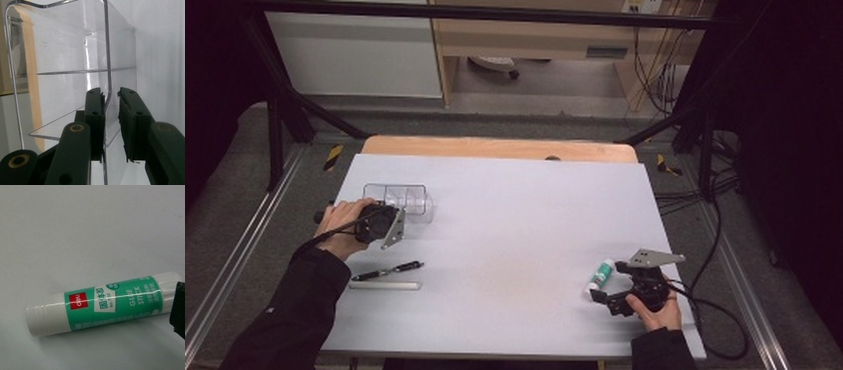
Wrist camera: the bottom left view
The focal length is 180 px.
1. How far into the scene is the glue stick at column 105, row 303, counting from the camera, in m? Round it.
0.11 m
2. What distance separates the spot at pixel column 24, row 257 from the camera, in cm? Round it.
16 cm
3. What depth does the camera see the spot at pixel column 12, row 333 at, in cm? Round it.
13 cm
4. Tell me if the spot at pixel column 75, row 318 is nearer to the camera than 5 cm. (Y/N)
N
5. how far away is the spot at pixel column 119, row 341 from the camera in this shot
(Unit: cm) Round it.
12 cm
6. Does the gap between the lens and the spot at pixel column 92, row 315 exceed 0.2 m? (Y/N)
N
